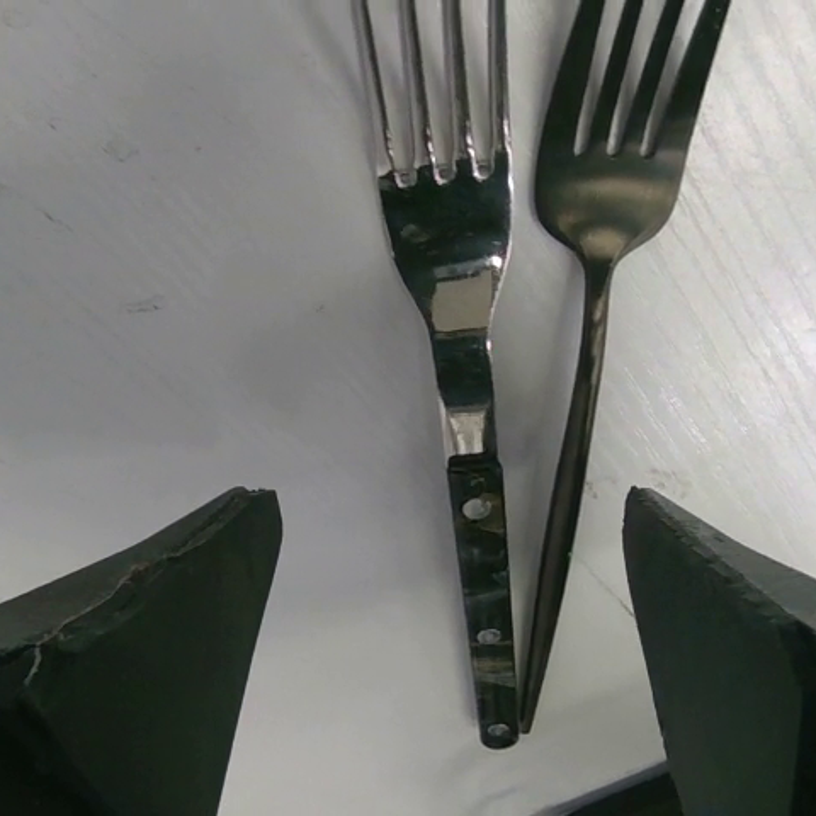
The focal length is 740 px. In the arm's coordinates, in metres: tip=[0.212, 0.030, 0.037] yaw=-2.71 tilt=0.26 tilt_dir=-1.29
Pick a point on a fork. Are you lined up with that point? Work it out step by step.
Fork: at (606, 186)
Going straight down, the gripper lands at: (444, 447)
Gap right in the picture: about 0.029 m
Gap up in the picture: about 0.057 m
Picture right, in the arm's axes = (cos(yaw), sin(yaw)) = (cos(-2.71), sin(-2.71)) = (-0.908, -0.418)
Picture up, in the arm's axes = (-sin(yaw), cos(yaw)) = (0.418, -0.908)
Move = gap right * picture right + gap up * picture up = 0.029 * (-0.908, -0.418) + 0.057 * (0.418, -0.908) = (-0.003, -0.064) m
Target = tip + move = (0.212, 0.030) + (-0.003, -0.064) = (0.209, -0.034) m
Length of the move = sqrt((-0.003)^2 + (-0.064)^2) = 0.064 m
Lined up (within 0.02 m)? 0.064 >= 0.02, so no
